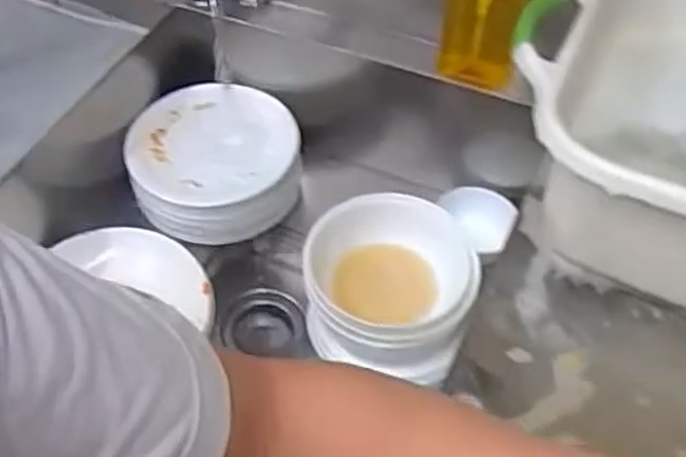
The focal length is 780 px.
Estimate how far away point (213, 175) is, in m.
1.05
